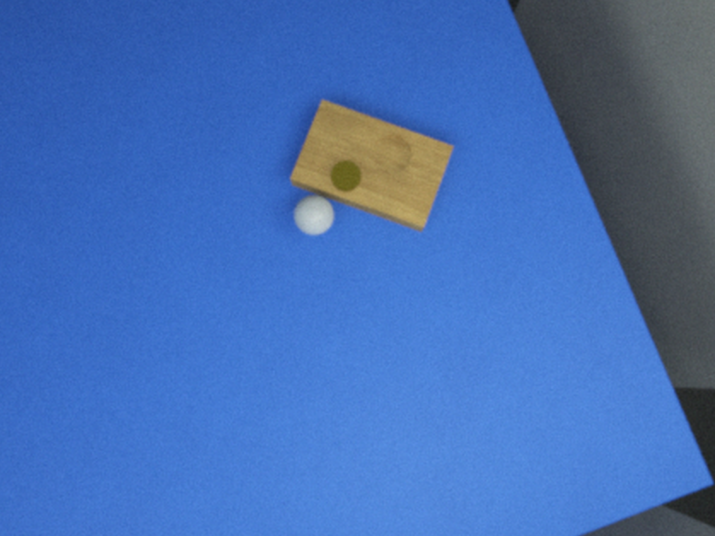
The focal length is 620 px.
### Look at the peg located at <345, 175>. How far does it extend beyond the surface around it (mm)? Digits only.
7

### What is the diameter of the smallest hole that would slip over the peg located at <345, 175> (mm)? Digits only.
33

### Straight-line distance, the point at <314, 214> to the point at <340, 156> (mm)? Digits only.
76

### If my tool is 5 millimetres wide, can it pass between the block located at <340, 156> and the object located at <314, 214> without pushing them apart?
yes

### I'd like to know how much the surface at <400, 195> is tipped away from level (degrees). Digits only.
0

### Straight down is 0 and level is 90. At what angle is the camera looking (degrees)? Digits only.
10

